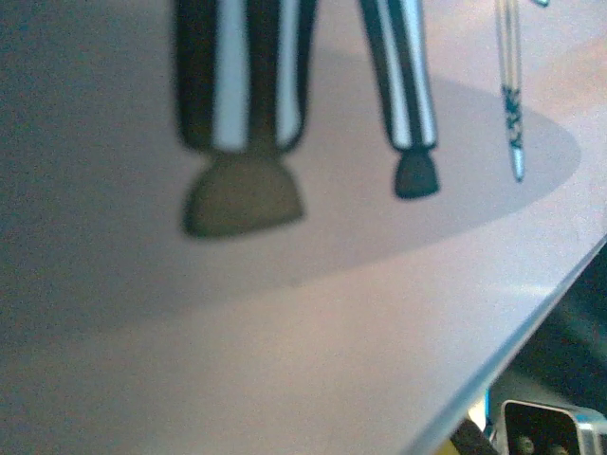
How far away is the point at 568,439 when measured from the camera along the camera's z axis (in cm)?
17.8

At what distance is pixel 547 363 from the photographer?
1.756ft

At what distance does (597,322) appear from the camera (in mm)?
505

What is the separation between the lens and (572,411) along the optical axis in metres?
0.182

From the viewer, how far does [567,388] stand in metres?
0.519
